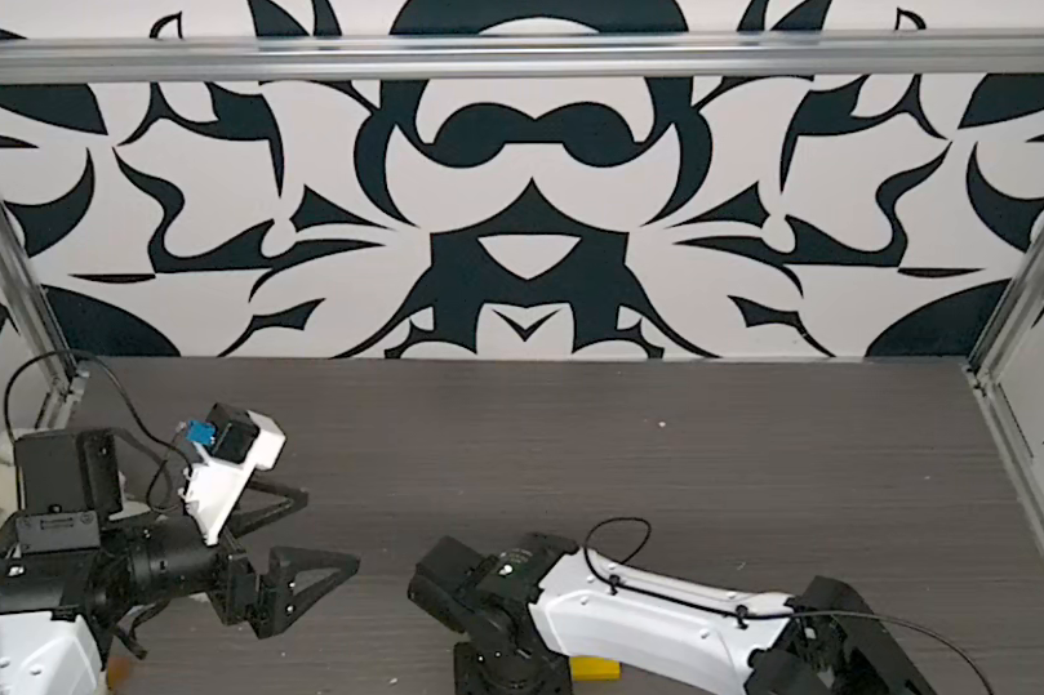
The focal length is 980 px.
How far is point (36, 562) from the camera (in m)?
0.580
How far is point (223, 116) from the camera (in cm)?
101.0
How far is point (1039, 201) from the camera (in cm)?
110.5
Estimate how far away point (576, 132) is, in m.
1.029
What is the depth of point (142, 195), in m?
1.084
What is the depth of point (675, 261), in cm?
116.0
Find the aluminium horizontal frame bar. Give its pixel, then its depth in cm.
(138, 56), 94.9 cm
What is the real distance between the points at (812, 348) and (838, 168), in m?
0.274
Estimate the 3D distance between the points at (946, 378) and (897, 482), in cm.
21.4
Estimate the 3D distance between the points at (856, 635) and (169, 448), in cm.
44.2
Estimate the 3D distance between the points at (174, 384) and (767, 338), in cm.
75.7
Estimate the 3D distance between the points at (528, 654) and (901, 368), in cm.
78.3
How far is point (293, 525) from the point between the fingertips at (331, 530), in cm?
3.6
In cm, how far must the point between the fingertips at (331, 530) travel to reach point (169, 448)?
15.8
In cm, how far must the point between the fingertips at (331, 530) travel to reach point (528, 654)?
18.1
